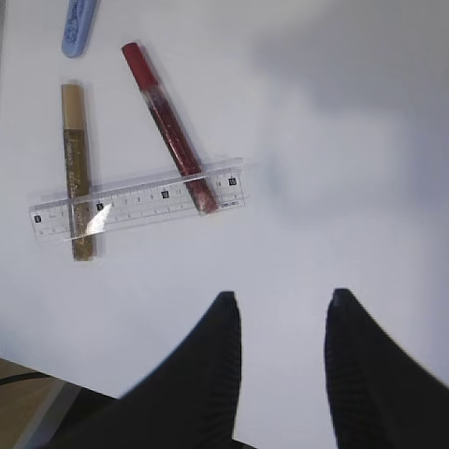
Q: Would shifting the gripper to the right, as the camera sees it, shrink its sideways misalignment with the blue handle?
1. yes
2. no
A: 2
Q: Which edge of the image, left or right, is the gripper closer to than the blue handle is?
1. right
2. left
A: 1
